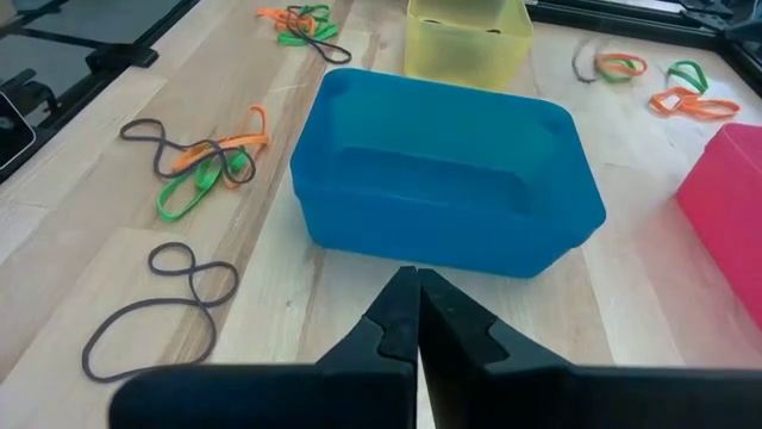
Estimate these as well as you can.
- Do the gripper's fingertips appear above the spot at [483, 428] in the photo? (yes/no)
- Yes.
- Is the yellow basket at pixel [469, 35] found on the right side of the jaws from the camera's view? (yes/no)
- yes
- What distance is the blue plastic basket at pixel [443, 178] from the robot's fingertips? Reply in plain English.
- The straight-line distance between the gripper tips and the blue plastic basket at pixel [443, 178] is 22.3 cm.
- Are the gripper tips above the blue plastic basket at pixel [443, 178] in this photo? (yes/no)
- No.
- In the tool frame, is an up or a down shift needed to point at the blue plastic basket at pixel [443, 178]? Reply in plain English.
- In the gripper frame, the vertical direction toward the blue plastic basket at pixel [443, 178] is down.
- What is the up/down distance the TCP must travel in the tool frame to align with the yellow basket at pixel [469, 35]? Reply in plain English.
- In the gripper's frame, the yellow basket at pixel [469, 35] sits relative to its pointing line, up or down, at 8.8 cm up.
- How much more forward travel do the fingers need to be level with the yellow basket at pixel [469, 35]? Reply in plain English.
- The approach-axis offset between the TCP and the yellow basket at pixel [469, 35] is 30.6 cm.
